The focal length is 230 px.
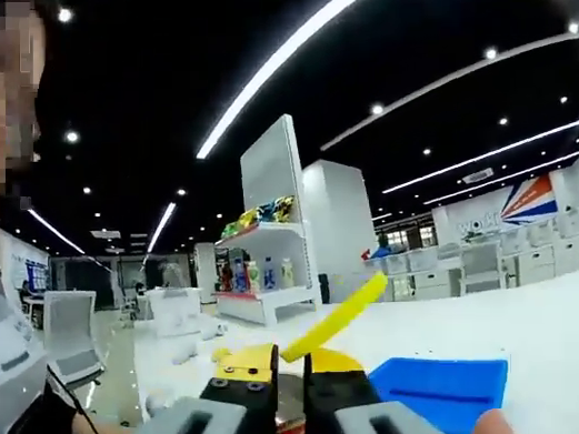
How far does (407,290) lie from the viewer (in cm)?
237.9

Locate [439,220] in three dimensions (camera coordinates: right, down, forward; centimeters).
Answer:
(517.8, 4.0, 693.4)

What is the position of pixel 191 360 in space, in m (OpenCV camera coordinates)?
(-0.332, 0.477, 0.631)

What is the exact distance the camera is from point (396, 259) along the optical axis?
2.51m

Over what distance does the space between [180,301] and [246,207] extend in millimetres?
1102

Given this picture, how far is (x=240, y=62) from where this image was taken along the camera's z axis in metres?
1.86

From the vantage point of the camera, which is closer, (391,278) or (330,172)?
(391,278)

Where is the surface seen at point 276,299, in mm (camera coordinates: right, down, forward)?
(-69, 422, 1155)

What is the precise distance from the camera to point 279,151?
1.61m

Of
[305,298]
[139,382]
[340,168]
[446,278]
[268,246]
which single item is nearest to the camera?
[139,382]

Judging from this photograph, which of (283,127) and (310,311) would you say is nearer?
(310,311)

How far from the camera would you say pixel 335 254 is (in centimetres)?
292.4

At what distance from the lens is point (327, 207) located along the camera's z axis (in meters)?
3.14

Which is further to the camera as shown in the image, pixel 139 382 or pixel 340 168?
pixel 340 168

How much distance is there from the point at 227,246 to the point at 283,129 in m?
0.95

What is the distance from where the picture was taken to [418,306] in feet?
2.94

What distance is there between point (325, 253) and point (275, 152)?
177.3 centimetres

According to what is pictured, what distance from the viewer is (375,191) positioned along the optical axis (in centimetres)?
541.6

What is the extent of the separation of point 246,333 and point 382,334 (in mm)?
621

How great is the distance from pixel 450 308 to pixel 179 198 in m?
4.67

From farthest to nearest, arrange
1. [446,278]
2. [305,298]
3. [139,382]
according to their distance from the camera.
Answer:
[446,278], [305,298], [139,382]

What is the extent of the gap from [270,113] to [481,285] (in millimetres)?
3096

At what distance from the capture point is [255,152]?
1897mm
